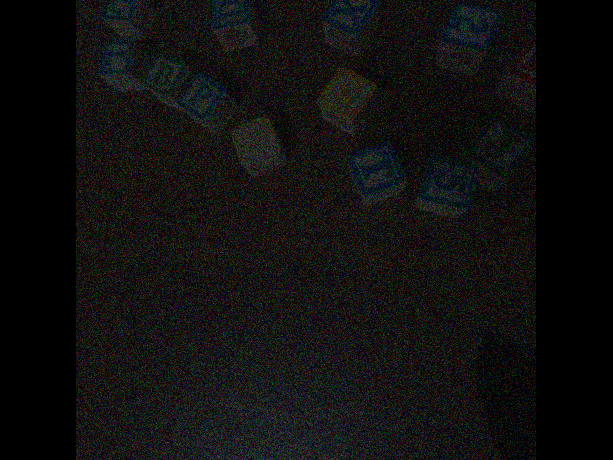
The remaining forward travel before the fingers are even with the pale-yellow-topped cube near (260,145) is 8.6 inches.
